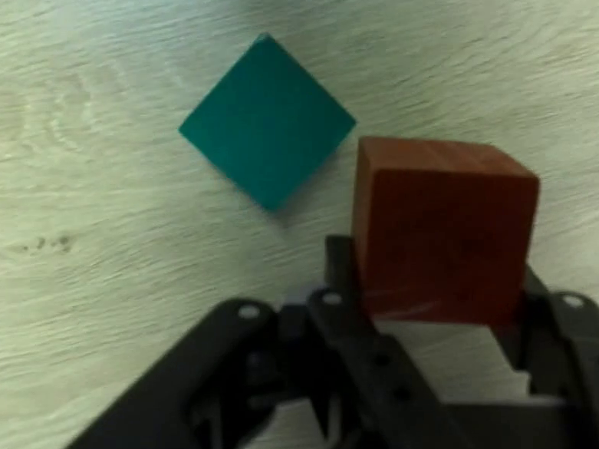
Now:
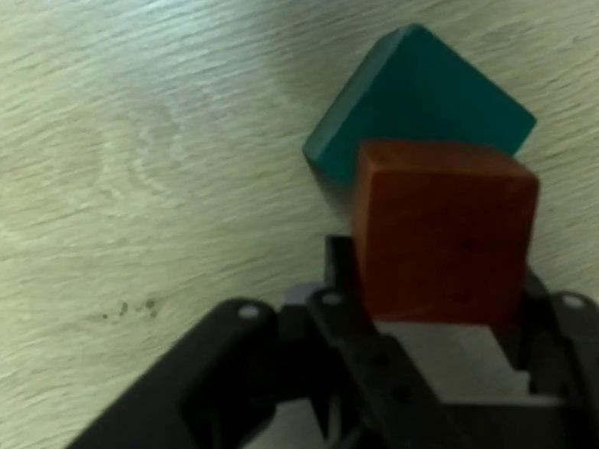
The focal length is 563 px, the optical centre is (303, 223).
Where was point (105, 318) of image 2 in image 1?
[25, 249]
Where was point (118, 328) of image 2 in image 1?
[36, 258]
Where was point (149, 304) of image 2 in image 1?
[63, 240]
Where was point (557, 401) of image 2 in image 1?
on the gripper
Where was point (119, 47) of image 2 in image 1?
[38, 26]
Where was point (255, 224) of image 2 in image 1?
[153, 181]
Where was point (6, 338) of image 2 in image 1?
out of view
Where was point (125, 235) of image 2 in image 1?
[42, 182]
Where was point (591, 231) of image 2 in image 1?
hidden
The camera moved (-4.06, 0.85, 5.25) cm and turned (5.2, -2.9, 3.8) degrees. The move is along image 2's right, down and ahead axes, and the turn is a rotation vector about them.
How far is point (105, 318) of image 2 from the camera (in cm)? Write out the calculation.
In image 1: (25, 249)
Lens distortion: small
With the camera's turn undone = (25, 249) rotated by (-5.2, 2.9, -3.8) degrees = (61, 317)
Shift in x = 61 − 105 = -44 px
Pixels from centre = 61 − 303 = -242 px
Depth = (focal length × move right − pixels from centre × move ahead) ÷ shift = (563 × (-4.06) − (-242) × 5.25) ÷ (-44) = (-2285.78 − (-1270.5)) ÷ (-44) = -1015.28 ÷ (-44) = 23.1 cm
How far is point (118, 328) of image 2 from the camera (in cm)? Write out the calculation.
In image 1: (36, 258)
Lens distortion: small
With the camera's turn undone = (36, 258) rotated by (-5.2, 2.9, -3.8) degrees = (72, 325)
Shift in x = 72 − 118 = -46 px
Pixels from centre = 72 − 303 = -231 px
Depth = (focal length × move right − pixels from centre × move ahead) ÷ shift = (563 × (-4.06) − (-231) × 5.25) ÷ (-46) = (-2285.78 − (-1212.75)) ÷ (-46) = -1073.03 ÷ (-46) = 23.3 cm
